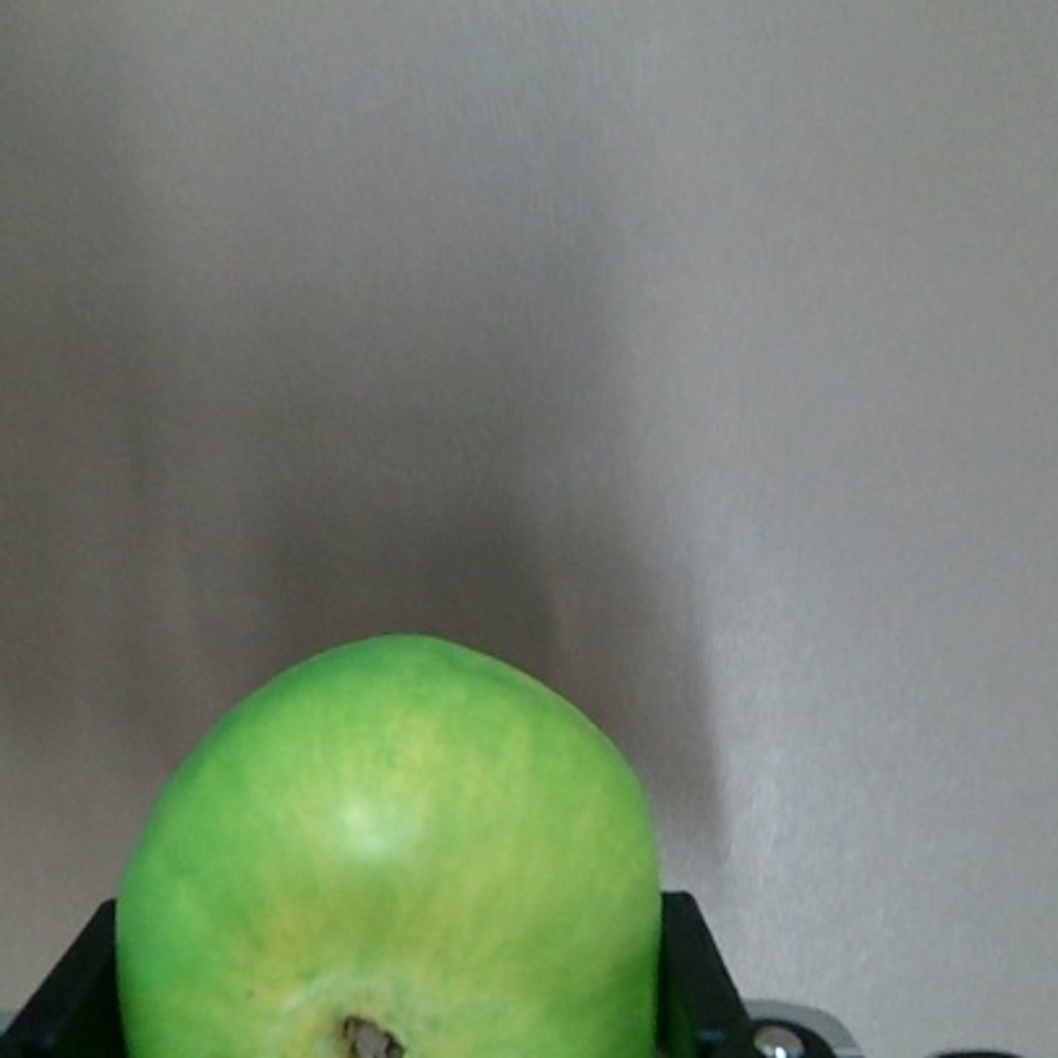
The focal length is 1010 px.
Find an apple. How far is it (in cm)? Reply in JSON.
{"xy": [387, 905], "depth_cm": 11.0}
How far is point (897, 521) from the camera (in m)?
0.20
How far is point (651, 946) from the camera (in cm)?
12.7
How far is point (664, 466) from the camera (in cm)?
20.4
